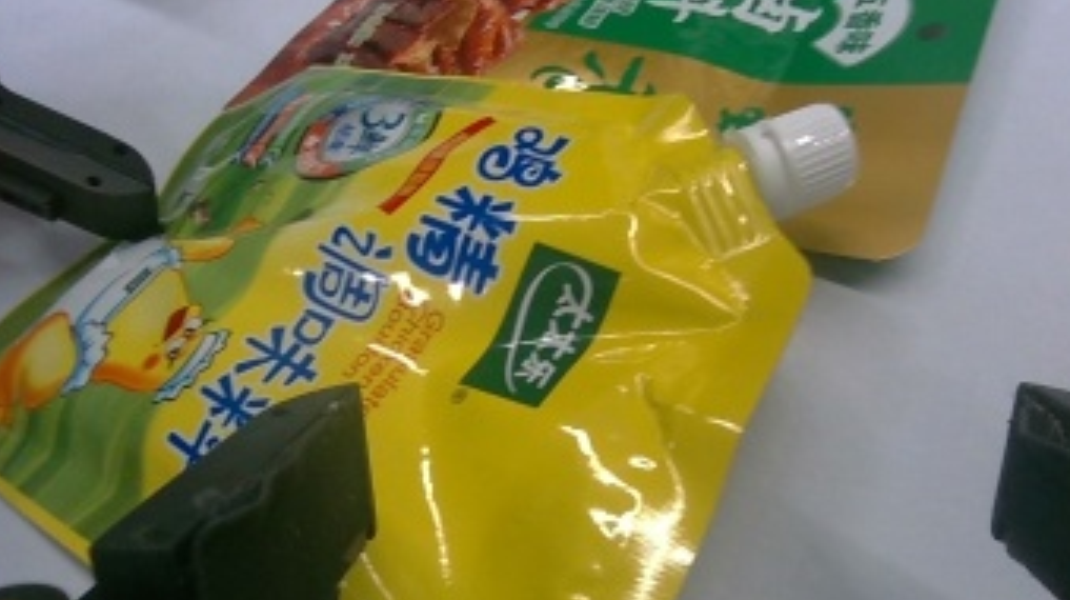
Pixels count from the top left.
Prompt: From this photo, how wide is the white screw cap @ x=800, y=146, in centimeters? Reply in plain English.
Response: Edge to edge, the white screw cap @ x=800, y=146 spans 2.3 cm.

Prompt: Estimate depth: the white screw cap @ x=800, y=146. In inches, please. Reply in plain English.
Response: The white screw cap @ x=800, y=146 is at a depth of 5.7 in.

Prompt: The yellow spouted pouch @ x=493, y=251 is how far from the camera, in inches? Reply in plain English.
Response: In camera coordinates, the yellow spouted pouch @ x=493, y=251 has a depth of 5.6 in.

